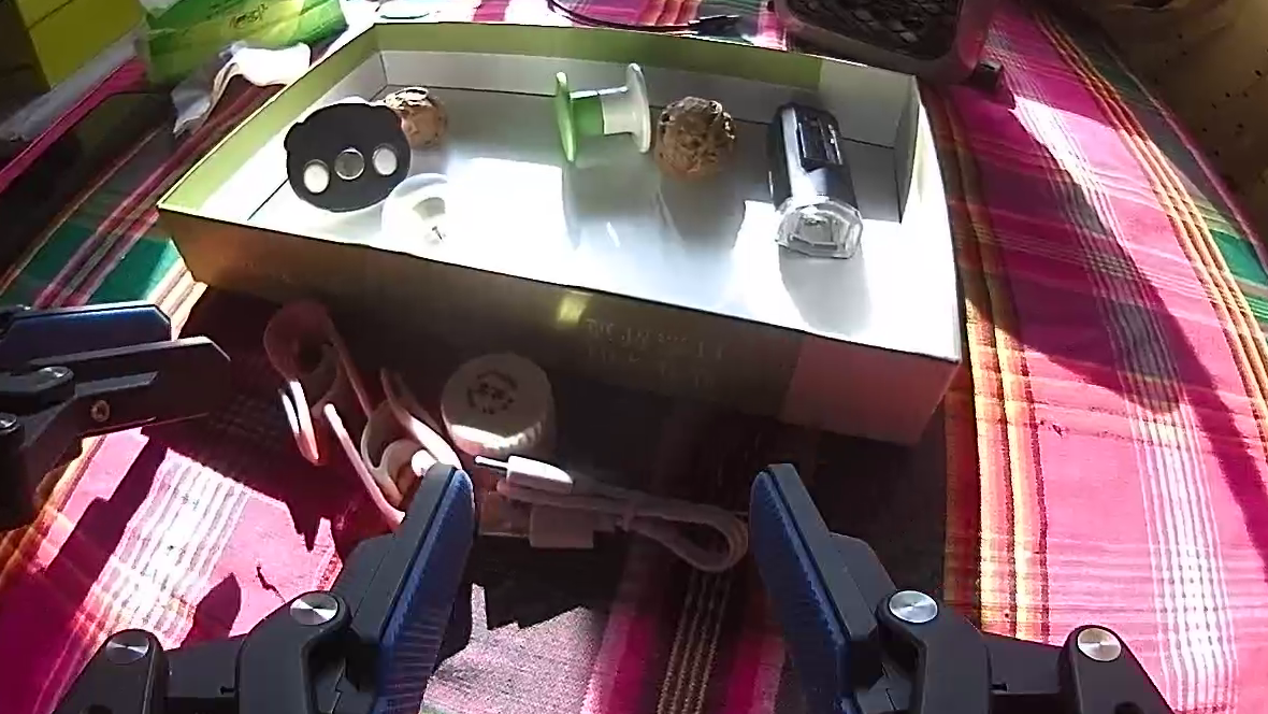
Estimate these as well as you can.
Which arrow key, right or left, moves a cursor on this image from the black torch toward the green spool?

left

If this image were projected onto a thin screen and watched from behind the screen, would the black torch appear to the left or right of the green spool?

left

